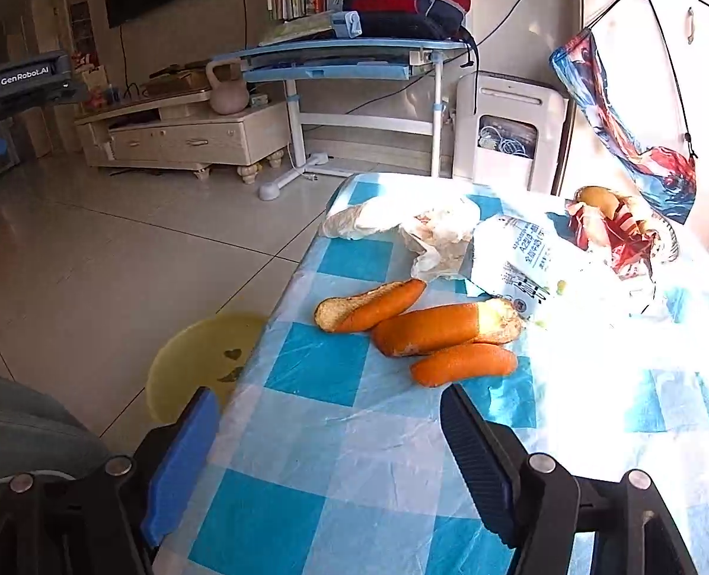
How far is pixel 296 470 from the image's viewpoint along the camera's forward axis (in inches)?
6.77

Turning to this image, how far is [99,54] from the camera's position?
5.951 feet

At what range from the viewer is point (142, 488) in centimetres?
6.1

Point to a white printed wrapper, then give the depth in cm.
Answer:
[519, 257], 22.9 cm

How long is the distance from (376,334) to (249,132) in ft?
4.44

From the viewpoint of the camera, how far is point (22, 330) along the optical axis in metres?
0.85

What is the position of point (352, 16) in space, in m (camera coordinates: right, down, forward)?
(0.008, -0.732, 0.781)

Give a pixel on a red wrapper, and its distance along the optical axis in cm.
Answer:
[620, 233], 28.8 cm

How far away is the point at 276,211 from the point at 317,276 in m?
1.06

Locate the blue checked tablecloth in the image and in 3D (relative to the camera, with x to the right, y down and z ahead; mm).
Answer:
(329, 494), at (-11, 104, 162)

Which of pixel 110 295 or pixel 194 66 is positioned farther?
pixel 194 66

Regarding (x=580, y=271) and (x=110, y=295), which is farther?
(x=110, y=295)

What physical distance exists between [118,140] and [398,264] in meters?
2.16

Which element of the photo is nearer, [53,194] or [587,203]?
[587,203]

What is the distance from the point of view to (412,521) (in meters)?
0.15

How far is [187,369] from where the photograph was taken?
0.51 m

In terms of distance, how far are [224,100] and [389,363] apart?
145.9 centimetres

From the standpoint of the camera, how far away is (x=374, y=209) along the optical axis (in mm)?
303

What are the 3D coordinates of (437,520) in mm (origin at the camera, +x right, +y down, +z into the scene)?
(43, 113, 149)

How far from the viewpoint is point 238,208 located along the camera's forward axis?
1.33 meters
